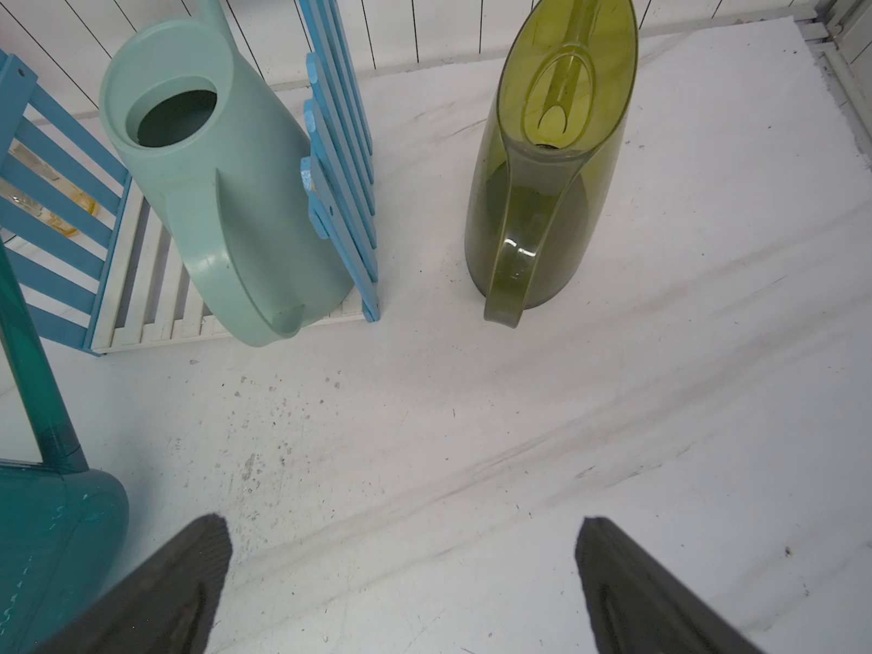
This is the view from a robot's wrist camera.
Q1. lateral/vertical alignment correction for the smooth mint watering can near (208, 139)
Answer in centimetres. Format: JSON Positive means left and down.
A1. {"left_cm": 10.5, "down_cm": -8.4}

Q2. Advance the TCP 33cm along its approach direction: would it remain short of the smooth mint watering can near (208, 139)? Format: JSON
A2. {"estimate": false}

